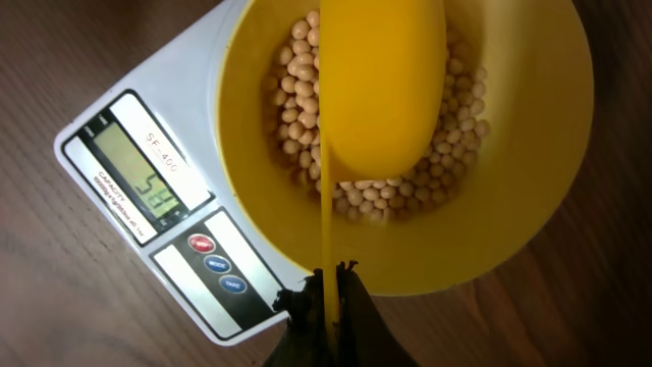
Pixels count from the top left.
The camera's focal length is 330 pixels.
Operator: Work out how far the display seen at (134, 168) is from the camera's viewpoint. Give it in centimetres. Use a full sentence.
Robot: The camera sees the display seen at (134, 168) at a depth of 17.1 centimetres.
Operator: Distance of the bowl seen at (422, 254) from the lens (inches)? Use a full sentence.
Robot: The z-distance from the camera to the bowl seen at (422, 254) is 5.1 inches.
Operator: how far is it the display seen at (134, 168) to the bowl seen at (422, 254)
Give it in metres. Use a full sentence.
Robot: The Euclidean distance from the display seen at (134, 168) to the bowl seen at (422, 254) measures 0.147 metres.
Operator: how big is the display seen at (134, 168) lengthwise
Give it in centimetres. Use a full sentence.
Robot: The estimated length of the display seen at (134, 168) is 5.2 centimetres.
